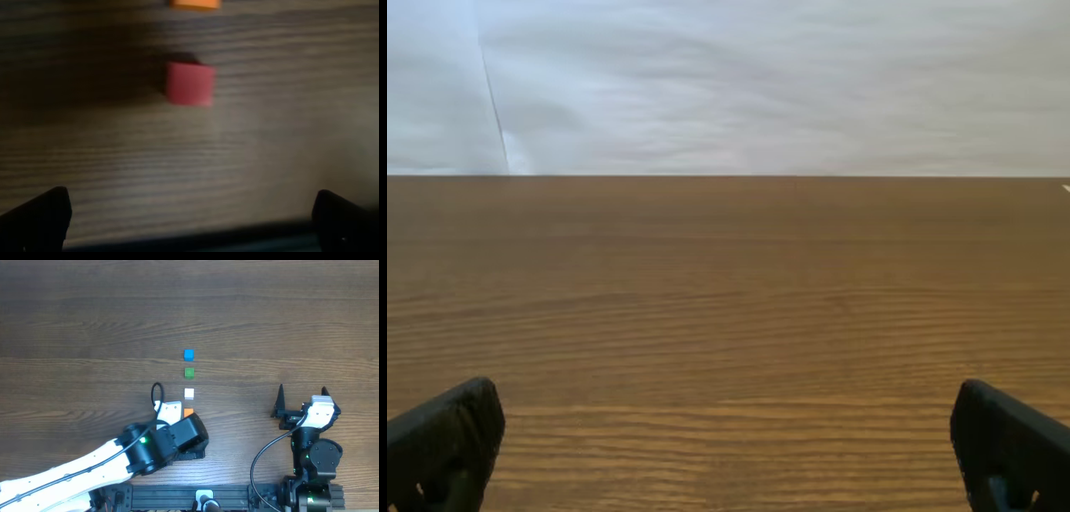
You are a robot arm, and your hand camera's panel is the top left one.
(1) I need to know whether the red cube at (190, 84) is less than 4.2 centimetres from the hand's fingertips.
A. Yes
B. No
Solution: B.
